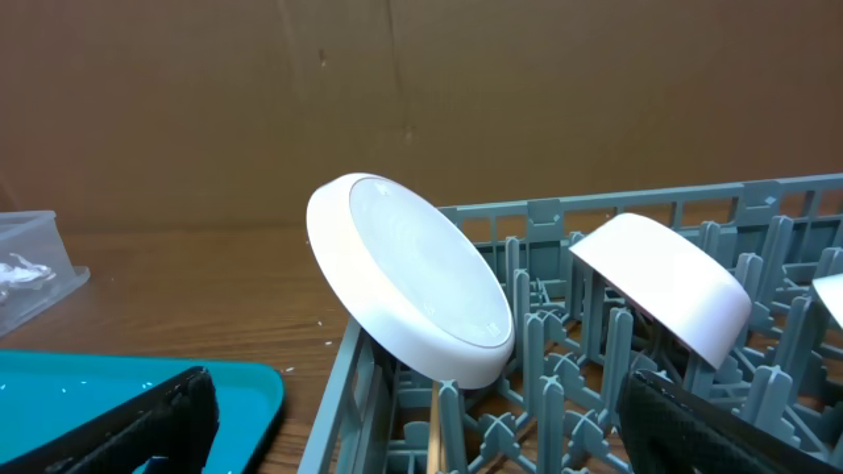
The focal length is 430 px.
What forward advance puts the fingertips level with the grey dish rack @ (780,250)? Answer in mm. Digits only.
227
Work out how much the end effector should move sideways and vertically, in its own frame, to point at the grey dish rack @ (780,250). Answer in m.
right 0.283 / down 0.078
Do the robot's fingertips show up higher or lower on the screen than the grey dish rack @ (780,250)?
lower
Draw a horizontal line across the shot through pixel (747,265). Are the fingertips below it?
yes
